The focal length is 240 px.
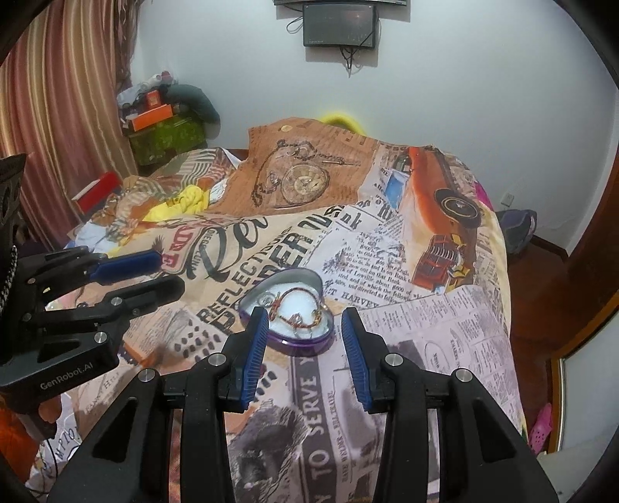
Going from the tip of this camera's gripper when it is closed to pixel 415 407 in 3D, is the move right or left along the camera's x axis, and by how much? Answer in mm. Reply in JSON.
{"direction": "right", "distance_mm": 32}

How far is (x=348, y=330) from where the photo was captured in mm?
105

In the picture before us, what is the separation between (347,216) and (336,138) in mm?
408

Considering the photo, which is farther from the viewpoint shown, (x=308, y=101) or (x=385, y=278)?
(x=308, y=101)

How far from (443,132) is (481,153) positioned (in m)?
0.280

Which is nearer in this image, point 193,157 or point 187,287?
point 187,287

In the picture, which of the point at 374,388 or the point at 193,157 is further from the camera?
the point at 193,157

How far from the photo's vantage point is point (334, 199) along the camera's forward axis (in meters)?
0.535

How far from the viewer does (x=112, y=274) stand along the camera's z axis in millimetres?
130

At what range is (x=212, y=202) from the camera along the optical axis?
0.680m

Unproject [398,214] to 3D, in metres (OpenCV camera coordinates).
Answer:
(0.201, -0.086, 0.463)

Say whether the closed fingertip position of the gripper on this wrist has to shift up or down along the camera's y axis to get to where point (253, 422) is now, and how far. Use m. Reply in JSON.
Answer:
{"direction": "down", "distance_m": 0.106}

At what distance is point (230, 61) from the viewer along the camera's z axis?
44.74 inches

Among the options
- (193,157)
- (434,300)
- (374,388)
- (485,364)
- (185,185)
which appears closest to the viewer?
(374,388)

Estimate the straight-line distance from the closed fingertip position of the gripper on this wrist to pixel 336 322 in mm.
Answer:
148

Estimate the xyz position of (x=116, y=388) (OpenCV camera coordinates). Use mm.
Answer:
(-204, 146, 173)

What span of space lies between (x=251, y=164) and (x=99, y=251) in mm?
585

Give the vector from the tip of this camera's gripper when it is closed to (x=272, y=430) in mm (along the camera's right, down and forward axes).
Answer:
(-26, 110, 32)

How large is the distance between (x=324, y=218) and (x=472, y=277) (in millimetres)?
273

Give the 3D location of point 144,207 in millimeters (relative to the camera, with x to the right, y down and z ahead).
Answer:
(-586, -179, 746)

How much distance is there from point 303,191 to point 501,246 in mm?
554

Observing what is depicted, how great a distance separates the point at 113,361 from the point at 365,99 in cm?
148.2

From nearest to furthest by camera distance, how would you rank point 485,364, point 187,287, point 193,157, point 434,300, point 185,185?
point 485,364 < point 434,300 < point 187,287 < point 185,185 < point 193,157

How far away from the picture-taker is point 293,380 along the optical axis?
8.22 inches

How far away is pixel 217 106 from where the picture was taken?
4.632 feet

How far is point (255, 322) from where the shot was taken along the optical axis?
10.6 cm

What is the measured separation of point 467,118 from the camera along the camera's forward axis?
3.087 feet
